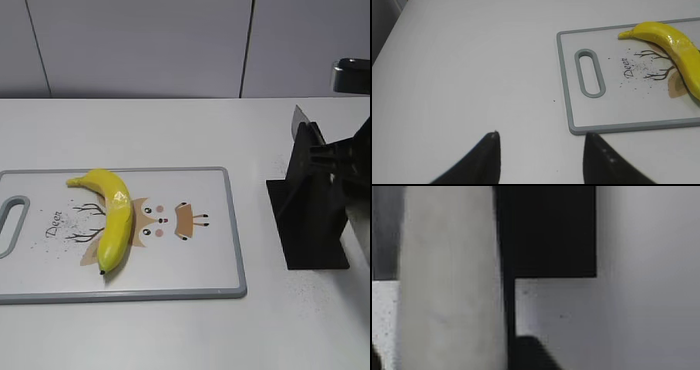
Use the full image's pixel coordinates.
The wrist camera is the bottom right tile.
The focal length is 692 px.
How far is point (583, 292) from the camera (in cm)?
24.2
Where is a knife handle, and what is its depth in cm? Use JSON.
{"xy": [450, 291], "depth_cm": 9.8}
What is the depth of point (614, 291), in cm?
24.1
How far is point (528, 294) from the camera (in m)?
0.244
